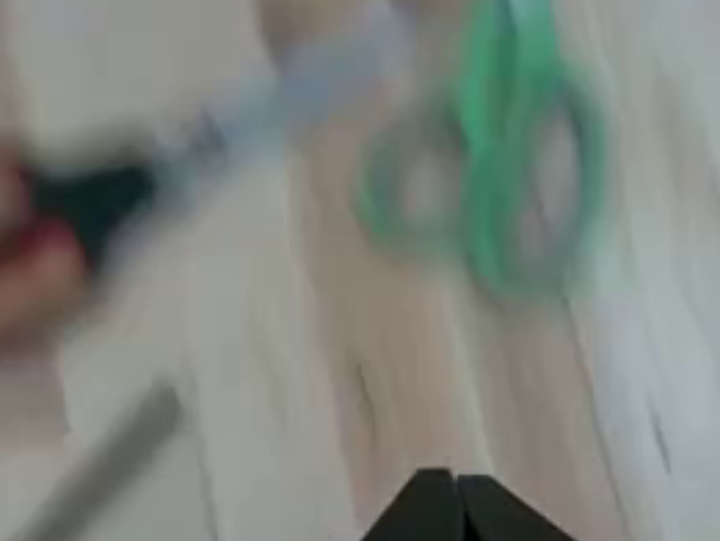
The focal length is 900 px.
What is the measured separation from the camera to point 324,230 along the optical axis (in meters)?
0.30

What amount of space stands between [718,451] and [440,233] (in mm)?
108

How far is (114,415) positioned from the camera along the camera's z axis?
0.961 ft

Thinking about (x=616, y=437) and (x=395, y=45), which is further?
(x=395, y=45)

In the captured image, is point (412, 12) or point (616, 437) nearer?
point (616, 437)

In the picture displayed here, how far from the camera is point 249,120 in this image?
12.28 inches

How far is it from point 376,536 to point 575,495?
0.640 ft

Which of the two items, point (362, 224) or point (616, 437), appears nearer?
point (616, 437)

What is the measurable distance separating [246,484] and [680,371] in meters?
0.14

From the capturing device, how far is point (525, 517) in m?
0.09

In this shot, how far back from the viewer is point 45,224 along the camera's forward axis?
31.2 centimetres

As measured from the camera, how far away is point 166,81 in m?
0.32

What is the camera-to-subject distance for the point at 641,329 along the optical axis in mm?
272

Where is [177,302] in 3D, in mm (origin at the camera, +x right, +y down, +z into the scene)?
(-60, 11, 300)

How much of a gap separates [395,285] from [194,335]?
0.07m

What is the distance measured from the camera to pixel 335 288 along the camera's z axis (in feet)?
0.96

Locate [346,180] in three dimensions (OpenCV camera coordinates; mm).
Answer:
(-4, -29, 301)

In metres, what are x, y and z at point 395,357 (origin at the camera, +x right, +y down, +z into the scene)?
(0.011, 0.028, 0.282)

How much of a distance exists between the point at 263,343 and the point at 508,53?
0.409 ft

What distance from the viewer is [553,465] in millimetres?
266

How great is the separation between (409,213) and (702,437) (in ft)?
0.37
